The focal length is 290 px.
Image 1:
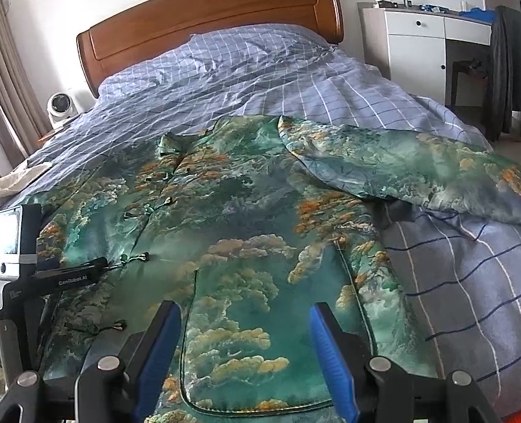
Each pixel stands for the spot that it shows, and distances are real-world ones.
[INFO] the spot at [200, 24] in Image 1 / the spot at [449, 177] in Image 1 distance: 72.8 inches.
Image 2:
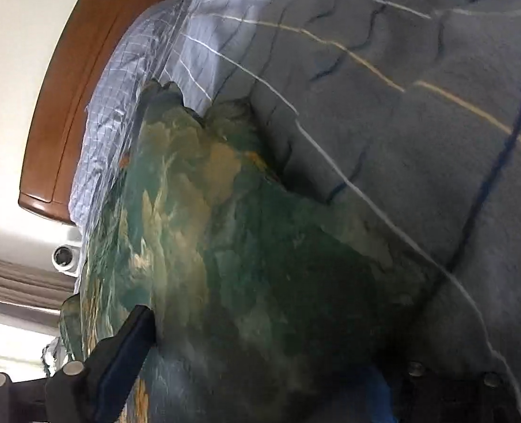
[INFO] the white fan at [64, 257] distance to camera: 76.3 inches.
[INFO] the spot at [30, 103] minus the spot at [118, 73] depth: 7.5 inches.
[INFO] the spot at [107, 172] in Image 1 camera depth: 20.6 inches.
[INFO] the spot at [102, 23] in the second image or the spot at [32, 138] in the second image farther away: The spot at [32, 138] in the second image.
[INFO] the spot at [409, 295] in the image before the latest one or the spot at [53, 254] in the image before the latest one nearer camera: The spot at [409, 295] in the image before the latest one.
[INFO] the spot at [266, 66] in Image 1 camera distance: 47.0 inches.
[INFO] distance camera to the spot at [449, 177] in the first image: 11.7 inches.
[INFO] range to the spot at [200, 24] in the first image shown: 62.6 inches.
